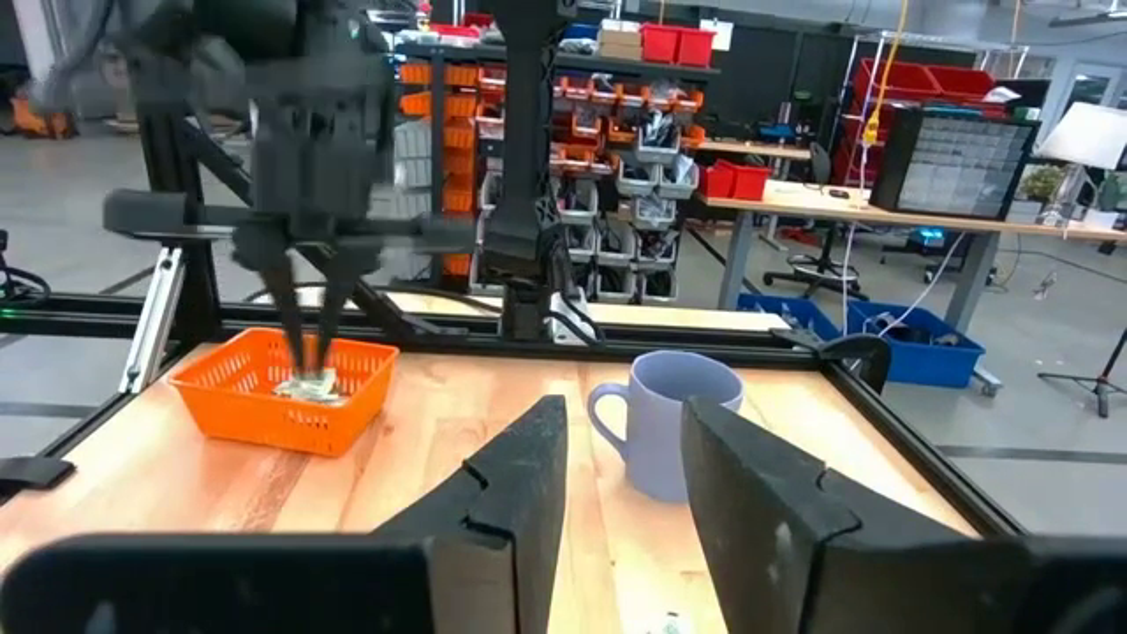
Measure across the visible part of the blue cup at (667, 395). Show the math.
Physical span ~ 11.1 cm
Edges: (625, 470), (692, 352)
Span in the image = sqrt((692 - 625)**2 + (470 - 352)**2) = 136 px
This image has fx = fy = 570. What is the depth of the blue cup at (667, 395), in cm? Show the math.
Depth = focal length * physical span / span in the image = 570 * 11.1 / 136 = 46.5 cm
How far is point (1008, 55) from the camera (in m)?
4.383
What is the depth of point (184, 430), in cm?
48.0
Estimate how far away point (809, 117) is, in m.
4.448
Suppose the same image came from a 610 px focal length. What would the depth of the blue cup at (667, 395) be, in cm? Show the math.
Depth = focal length * physical span / span in the image = 610 * 11.1 / 136 = 49.8 cm
